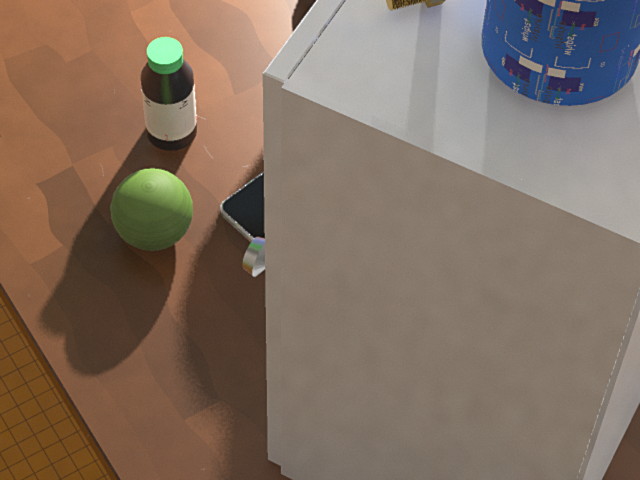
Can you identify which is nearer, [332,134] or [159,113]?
[332,134]

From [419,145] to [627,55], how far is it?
4.75 inches

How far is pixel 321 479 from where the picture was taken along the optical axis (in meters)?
1.276

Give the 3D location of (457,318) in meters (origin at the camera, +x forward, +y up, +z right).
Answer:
(1.003, -0.048, 0.083)

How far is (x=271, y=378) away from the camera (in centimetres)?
119.9

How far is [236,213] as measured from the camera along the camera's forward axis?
1436 millimetres

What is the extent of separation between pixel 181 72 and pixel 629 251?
0.633m

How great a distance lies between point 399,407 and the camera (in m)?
1.125

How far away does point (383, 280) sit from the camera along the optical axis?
39.87 inches

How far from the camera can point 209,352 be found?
4.484ft

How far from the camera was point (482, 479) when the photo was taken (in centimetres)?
114.4

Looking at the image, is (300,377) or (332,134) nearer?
(332,134)

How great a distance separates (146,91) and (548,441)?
1.762ft

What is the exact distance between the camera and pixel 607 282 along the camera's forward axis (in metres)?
0.900

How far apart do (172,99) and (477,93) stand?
555mm

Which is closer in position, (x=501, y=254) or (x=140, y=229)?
(x=501, y=254)

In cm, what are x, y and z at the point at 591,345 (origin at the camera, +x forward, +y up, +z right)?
(95.3, -6.1, 15.6)
